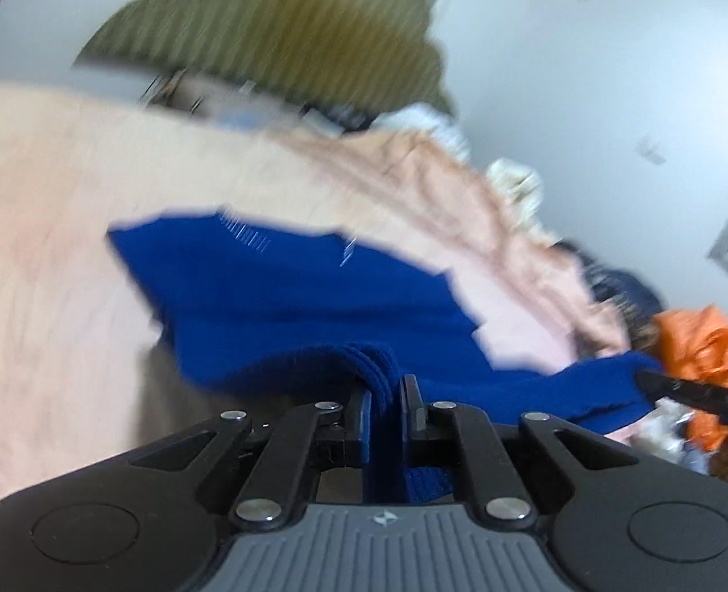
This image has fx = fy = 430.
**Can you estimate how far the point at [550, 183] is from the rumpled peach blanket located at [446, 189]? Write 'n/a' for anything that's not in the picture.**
roughly 150.7 centimetres

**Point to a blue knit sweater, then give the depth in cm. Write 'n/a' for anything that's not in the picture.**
[298, 297], 45.8 centimetres

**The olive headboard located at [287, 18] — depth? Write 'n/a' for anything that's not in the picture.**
roughly 143.0 centimetres

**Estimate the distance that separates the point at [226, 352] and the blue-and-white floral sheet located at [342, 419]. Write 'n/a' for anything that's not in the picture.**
n/a

